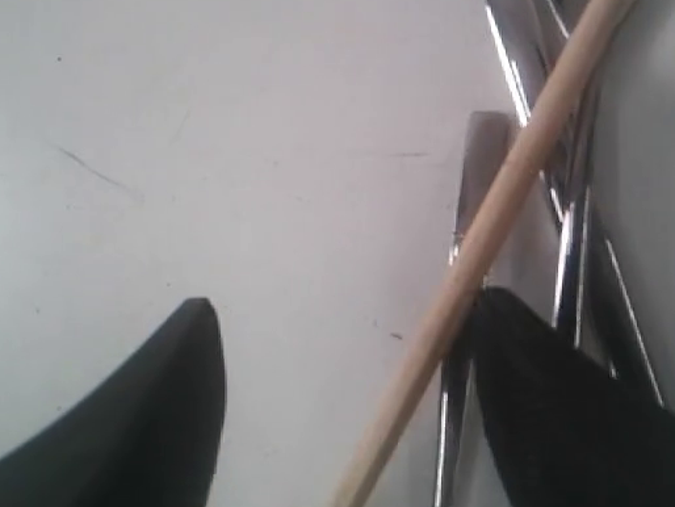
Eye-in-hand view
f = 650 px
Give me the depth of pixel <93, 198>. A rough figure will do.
19 centimeters
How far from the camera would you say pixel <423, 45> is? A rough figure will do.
16 centimeters
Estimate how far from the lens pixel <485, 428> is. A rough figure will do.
10 centimeters
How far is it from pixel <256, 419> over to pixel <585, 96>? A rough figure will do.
11 centimeters
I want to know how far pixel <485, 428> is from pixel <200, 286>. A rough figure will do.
10 centimeters
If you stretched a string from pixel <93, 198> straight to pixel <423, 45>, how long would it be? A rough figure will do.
11 centimeters
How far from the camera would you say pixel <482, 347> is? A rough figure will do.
10 centimeters
